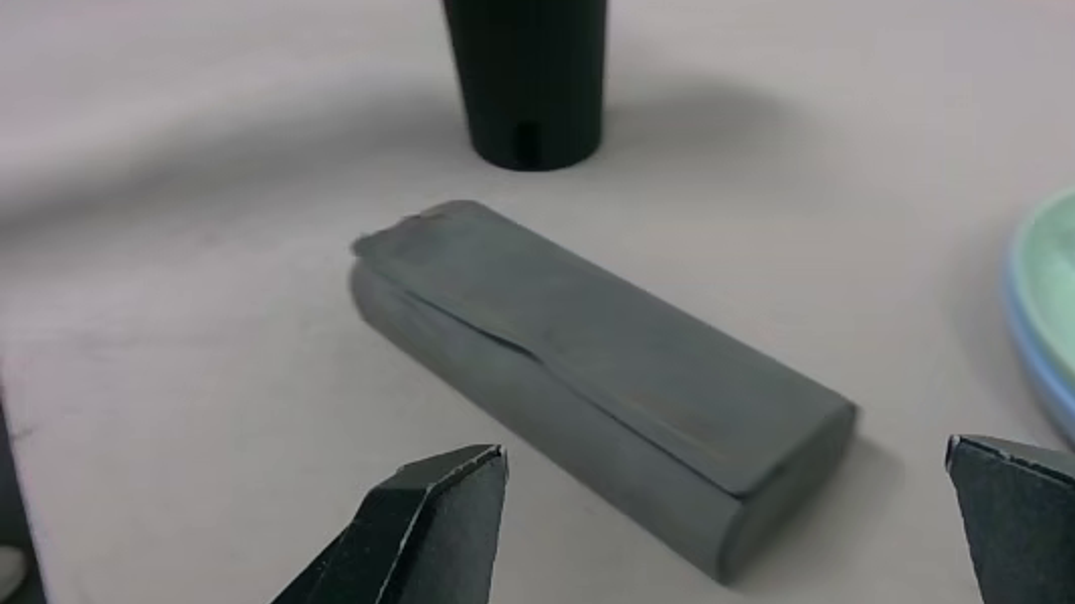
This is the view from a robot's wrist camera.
Operator: More than 0.021 m wide: is that true of the grey case?
[1] No
[2] Yes
Robot: 2
Operator: Please tell me the depth of the grey case as seen from the camera.
[1] 0.393 m
[2] 0.184 m
[3] 0.087 m
Robot: 2
